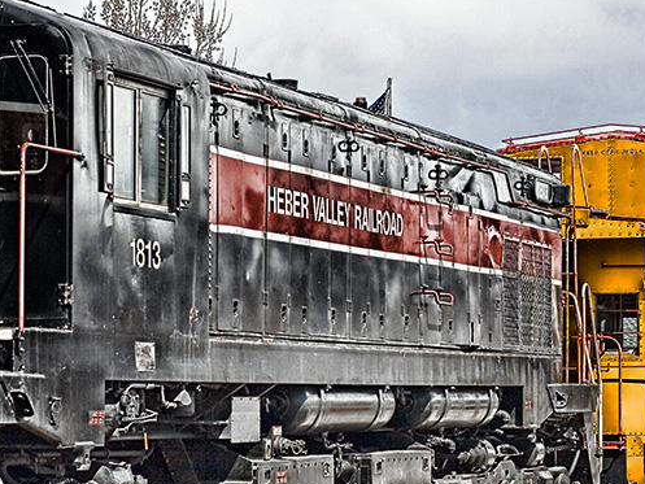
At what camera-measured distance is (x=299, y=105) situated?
11066 mm

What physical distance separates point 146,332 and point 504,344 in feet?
19.3

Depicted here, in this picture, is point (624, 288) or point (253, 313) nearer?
point (253, 313)

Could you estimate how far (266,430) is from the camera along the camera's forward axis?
34.0 ft

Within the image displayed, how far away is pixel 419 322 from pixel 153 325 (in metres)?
4.10

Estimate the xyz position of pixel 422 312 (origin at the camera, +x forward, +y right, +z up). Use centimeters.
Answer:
(1235, 86, -60)

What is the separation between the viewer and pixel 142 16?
32269 mm

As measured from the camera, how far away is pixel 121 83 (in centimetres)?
854

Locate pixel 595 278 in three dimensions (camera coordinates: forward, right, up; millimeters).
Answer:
(17232, 3259, -435)

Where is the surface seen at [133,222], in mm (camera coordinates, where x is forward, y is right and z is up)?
(8513, -1117, 114)

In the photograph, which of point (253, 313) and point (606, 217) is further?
point (606, 217)

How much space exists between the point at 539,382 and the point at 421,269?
2397 mm

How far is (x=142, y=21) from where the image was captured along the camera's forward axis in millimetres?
32092

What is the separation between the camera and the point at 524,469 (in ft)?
45.3

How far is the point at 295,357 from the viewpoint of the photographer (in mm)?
10174

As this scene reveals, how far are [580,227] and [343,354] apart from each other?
21.7 ft

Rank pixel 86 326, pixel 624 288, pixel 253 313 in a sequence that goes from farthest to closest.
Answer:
1. pixel 624 288
2. pixel 253 313
3. pixel 86 326

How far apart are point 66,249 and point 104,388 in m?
0.84

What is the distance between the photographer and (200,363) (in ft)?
29.6

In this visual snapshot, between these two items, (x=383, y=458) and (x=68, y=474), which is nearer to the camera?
(x=68, y=474)

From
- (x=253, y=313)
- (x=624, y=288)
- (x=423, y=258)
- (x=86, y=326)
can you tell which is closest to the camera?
(x=86, y=326)

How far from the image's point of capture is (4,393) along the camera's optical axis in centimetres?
745

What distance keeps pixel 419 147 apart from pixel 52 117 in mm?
5217
